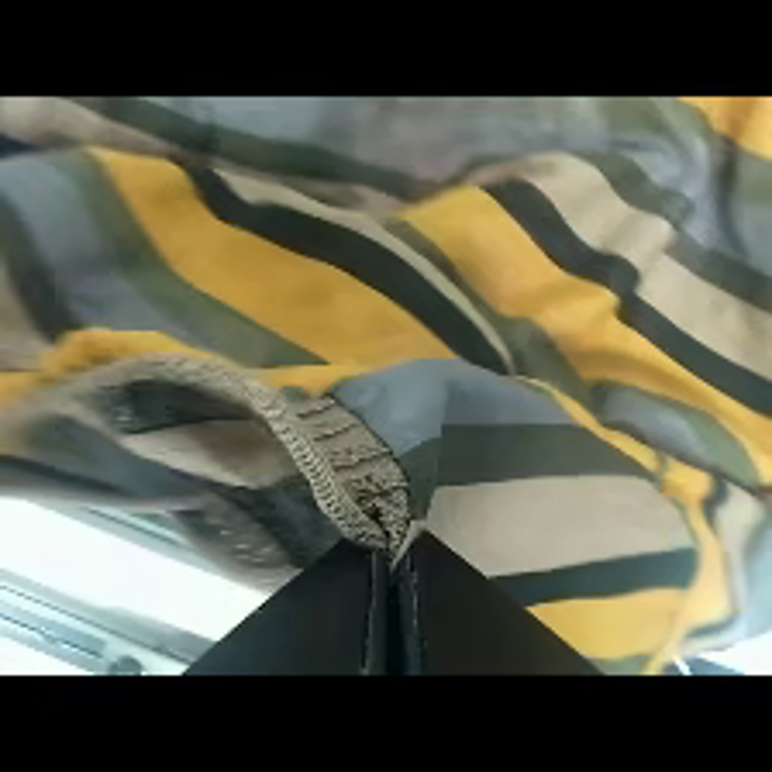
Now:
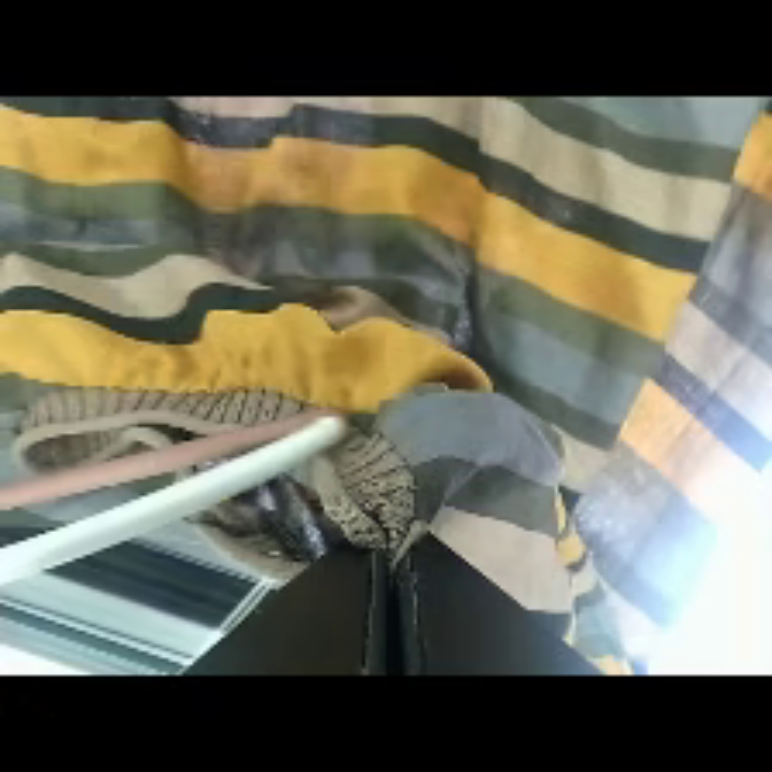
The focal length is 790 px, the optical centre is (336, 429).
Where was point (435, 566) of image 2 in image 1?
on the gripper
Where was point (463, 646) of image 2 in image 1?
on the gripper
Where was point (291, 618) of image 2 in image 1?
on the gripper
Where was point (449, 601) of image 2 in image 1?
on the gripper
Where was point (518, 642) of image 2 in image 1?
on the gripper
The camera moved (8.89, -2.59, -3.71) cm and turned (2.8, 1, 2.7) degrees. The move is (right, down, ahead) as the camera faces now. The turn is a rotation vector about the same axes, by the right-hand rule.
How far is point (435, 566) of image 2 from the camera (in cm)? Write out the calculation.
Match in image 1: it moves with the camera, so can't triangulate
Depth ≈ 13.8 cm
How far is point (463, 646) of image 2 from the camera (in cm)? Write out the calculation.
Match in image 1: it moves with the camera, so can't triangulate
Depth ≈ 10.8 cm
